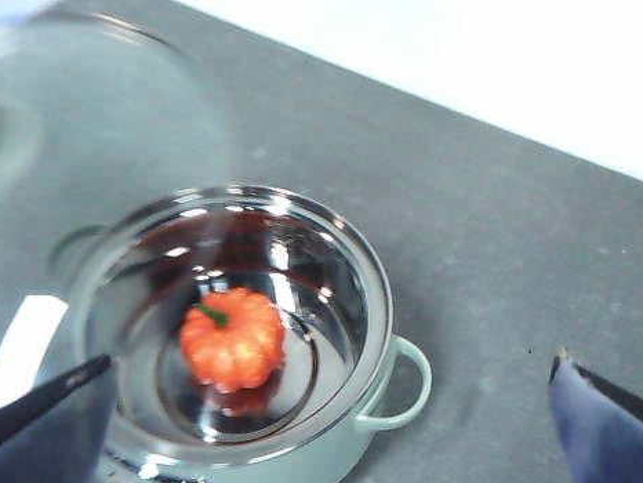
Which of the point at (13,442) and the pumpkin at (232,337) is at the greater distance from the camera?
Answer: pumpkin at (232,337)
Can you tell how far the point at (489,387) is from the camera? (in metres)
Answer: 0.554
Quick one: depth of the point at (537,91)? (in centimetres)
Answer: 72.2
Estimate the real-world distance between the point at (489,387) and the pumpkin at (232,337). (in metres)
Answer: 0.243
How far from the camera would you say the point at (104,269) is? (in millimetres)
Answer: 479
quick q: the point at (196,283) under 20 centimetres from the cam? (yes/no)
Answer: No.
